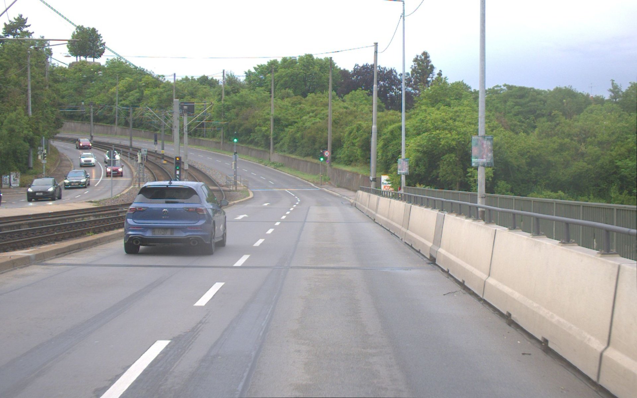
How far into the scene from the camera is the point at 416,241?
2714 centimetres

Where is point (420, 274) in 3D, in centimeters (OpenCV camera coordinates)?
(173, 132, 1895)

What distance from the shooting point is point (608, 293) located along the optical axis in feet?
28.8

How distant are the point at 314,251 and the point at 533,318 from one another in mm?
13196

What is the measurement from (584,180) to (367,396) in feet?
212

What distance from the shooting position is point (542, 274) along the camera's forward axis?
37.6 ft

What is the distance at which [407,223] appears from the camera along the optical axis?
30886 mm

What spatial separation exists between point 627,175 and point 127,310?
62.7 m

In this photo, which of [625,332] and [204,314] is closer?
[625,332]

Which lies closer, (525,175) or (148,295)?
(148,295)

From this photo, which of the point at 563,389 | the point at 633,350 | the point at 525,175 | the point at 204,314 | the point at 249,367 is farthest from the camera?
the point at 525,175

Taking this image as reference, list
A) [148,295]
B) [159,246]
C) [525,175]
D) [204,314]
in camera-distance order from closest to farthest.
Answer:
[204,314] → [148,295] → [159,246] → [525,175]

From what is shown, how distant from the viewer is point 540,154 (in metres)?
70.6

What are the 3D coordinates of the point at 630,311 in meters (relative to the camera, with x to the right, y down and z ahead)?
(2.25, 0.83, 8.13)

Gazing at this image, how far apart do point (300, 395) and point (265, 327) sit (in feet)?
12.3

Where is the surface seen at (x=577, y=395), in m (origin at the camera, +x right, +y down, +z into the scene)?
(1.89, 1.44, 8.23)

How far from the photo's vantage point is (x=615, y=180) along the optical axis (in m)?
72.6

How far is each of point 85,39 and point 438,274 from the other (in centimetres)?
1335

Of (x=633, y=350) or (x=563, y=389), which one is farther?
(x=563, y=389)

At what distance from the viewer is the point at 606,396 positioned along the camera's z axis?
835cm

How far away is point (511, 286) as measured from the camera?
13260 mm

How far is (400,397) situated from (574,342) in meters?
2.09

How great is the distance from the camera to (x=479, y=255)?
1624 cm
